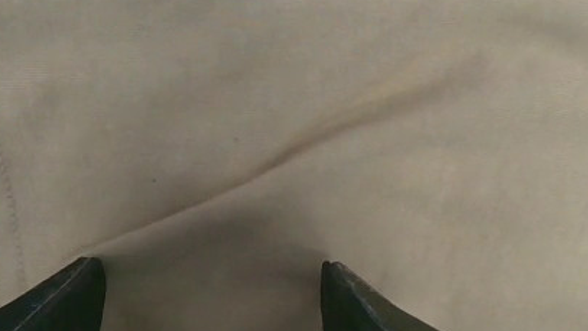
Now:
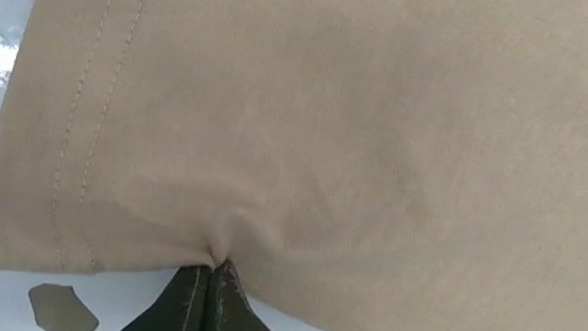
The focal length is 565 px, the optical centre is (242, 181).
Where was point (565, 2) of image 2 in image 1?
out of view
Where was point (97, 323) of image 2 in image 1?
out of view
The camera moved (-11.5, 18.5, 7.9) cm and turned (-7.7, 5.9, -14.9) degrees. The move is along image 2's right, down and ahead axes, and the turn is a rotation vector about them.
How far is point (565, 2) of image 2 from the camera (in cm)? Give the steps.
In image 1: out of view, so can't triangulate
Depth ≈ 13.0 cm
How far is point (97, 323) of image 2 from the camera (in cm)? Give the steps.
In image 1: out of view, so can't triangulate
Depth ≈ 15.6 cm
